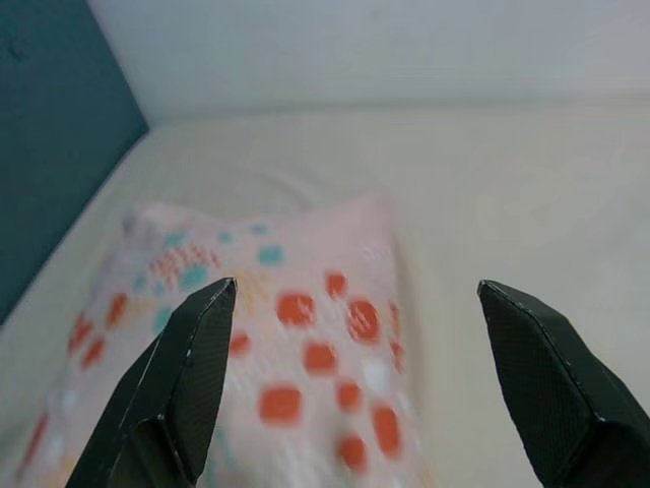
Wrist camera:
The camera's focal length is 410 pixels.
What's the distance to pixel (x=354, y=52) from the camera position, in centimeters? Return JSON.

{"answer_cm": 82}

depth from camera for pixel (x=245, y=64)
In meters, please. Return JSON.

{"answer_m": 0.85}

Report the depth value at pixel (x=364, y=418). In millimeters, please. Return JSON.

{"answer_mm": 282}

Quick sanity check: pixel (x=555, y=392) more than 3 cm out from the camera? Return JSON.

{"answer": true}

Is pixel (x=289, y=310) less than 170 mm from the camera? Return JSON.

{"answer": false}

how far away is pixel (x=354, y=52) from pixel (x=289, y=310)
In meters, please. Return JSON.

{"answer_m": 0.66}

